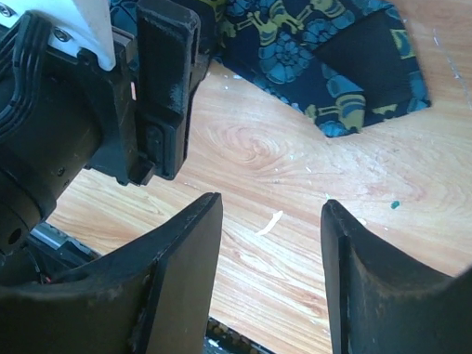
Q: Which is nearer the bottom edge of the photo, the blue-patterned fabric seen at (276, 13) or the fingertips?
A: the fingertips
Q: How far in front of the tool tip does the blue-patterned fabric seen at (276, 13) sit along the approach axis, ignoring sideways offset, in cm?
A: around 12.5 centimeters
